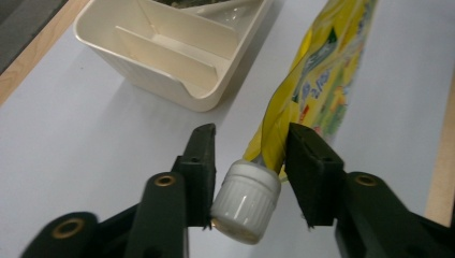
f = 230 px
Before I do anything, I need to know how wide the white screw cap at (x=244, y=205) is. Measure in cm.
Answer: 1.9 cm
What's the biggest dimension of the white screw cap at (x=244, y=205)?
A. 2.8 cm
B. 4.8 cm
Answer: A
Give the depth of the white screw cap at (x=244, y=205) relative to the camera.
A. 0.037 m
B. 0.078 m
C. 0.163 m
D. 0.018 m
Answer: B
